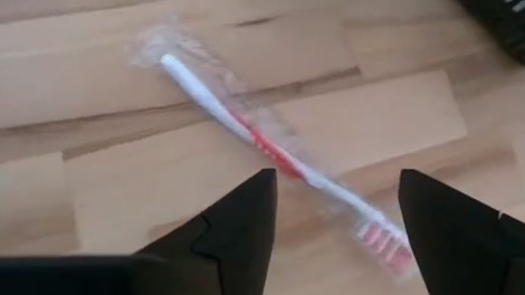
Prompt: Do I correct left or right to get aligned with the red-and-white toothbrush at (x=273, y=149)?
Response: Left.

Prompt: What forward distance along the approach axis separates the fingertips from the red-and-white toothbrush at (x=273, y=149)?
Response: 0.073 m.

